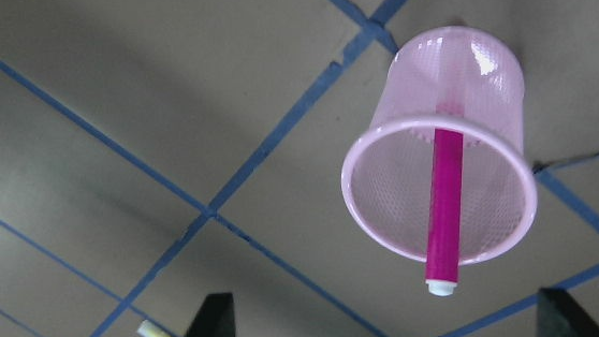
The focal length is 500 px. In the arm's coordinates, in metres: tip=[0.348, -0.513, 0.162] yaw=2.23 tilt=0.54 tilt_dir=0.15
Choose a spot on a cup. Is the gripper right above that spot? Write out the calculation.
Cup: at (473, 73)
Going straight down, the gripper lands at: (430, 128)
Error right in the picture ≈ 0.016 m
Error up in the picture ≈ 0.023 m
Picture right, in the arm's axes = (cos(yaw), sin(yaw)) = (cos(2.23), sin(2.23)) = (-0.612, 0.790)
Picture up, in the arm's axes = (-sin(yaw), cos(yaw)) = (-0.790, -0.612)
Move = error right × picture right + error up × picture up = 0.016 × (-0.612, 0.790) + 0.023 × (-0.790, -0.612) = (-0.028, -0.001) m
Goal = tip + move = (0.348, -0.513) + (-0.028, -0.001) = (0.320, -0.514) m
Distance to move = √((-0.028)² + (-0.001)²) = 0.028 m
Lined up (within 0.02 m)? 0.028 ≥ 0.02, so no
